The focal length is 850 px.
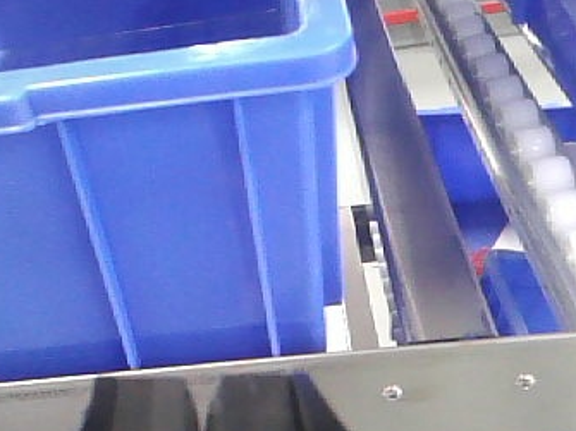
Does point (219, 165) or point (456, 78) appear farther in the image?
point (456, 78)

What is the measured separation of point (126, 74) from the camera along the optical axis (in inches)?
11.42

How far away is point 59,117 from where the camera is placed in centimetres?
29.4

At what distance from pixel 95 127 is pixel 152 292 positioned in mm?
84

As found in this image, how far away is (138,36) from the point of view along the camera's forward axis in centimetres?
72.8

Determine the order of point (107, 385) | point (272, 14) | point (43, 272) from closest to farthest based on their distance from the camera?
point (107, 385), point (43, 272), point (272, 14)

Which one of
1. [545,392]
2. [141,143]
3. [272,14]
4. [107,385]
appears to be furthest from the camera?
[272,14]

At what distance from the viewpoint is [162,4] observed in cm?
72.4

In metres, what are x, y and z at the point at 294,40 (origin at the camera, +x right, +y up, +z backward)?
(0.002, 0.061, -0.297)

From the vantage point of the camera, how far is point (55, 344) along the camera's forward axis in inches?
14.73

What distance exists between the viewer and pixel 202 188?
0.324 m

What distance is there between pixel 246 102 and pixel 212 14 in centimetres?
45.3

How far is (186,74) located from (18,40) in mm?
505

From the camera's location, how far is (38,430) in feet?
1.277

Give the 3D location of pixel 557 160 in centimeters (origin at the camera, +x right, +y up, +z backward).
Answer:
(15.6, 3.2, -52.0)

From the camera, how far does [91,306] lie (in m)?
0.360

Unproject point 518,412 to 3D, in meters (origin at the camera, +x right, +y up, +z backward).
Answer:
(0.102, -0.088, -0.398)

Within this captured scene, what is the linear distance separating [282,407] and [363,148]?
41.4 centimetres

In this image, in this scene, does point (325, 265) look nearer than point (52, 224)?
No

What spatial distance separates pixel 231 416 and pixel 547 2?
0.531 metres

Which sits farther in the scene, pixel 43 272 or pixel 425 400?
pixel 425 400

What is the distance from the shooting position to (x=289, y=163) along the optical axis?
32.0 cm

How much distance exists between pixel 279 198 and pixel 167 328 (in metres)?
0.083
